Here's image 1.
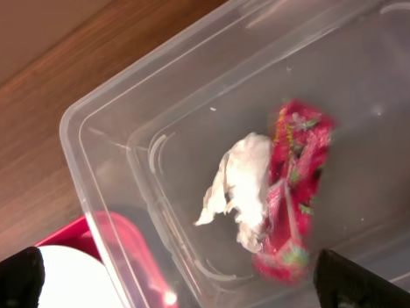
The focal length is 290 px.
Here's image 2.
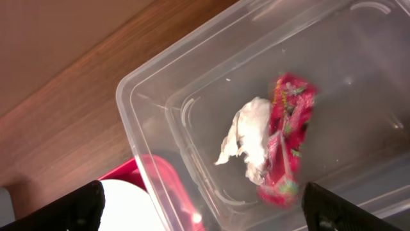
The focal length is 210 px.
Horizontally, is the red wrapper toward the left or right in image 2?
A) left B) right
B
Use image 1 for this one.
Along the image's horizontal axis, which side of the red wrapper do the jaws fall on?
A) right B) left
B
